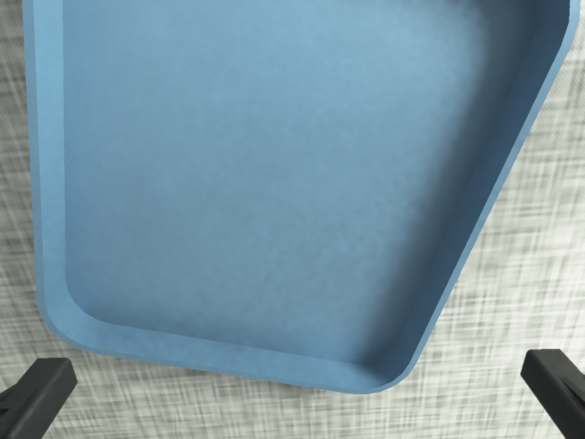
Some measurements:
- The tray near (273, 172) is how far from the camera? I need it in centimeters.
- 22.8 centimeters
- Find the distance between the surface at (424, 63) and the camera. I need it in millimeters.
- 204 millimeters
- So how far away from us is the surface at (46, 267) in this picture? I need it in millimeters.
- 228 millimeters
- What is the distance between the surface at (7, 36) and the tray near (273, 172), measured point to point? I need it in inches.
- 6.1 inches
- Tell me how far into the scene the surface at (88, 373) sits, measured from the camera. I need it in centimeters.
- 29.6 centimeters
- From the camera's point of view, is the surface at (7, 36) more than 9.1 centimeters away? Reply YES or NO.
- YES
